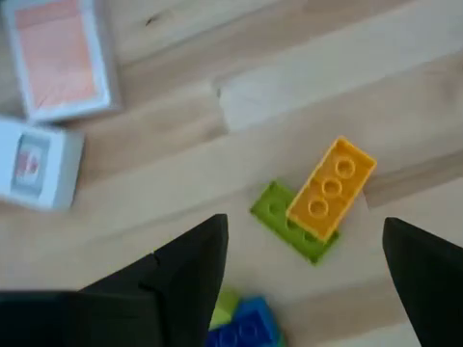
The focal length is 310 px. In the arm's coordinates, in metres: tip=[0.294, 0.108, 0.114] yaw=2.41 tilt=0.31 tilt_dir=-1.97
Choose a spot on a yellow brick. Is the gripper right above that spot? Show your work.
Yellow brick: at (332, 188)
Spot straight below the gripper: (308, 192)
Error right in the image ≈ 0.016 m
Error up in the image ≈ 0.002 m
Image right, in the arm's axes = (cos(yaw), sin(yaw)) = (cos(2.41), sin(2.41)) = (-0.744, 0.668)
Image up, in the arm's axes = (-sin(yaw), cos(yaw)) = (-0.668, -0.744)
Move = error right * image right + error up * image up = 0.016 * (-0.744, 0.668) + 0.002 * (-0.668, -0.744) = (-0.013, 0.009) m
New position = tip + move = (0.294, 0.108) + (-0.013, 0.009) = (0.281, 0.117) m
Length of the move = sqrt((-0.013)^2 + 0.009^2) = 0.016 m
Lined up (within 0.02 m)? 0.016 < 0.02, so yes
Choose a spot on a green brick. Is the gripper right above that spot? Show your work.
Green brick: at (286, 221)
Spot straight below the gripper: (308, 192)
Error right in the image ≈ -0.015 m
Error up in the image ≈ -0.023 m
Image right, in the arm's axes = (cos(yaw), sin(yaw)) = (cos(2.41), sin(2.41)) = (-0.744, 0.668)
Image up, in the arm's axes = (-sin(yaw), cos(yaw)) = (-0.668, -0.744)
Move = error right * image right + error up * image up = -0.015 * (-0.744, 0.668) + (-0.023) * (-0.668, -0.744) = (0.027, 0.007) m
New position = tip + move = (0.294, 0.108) + (0.027, 0.007) = (0.321, 0.115) m
Length of the move = sqrt(0.027^2 + 0.007^2) = 0.028 m
Lined up (within 0.02 m)? 0.028 >= 0.02, so no
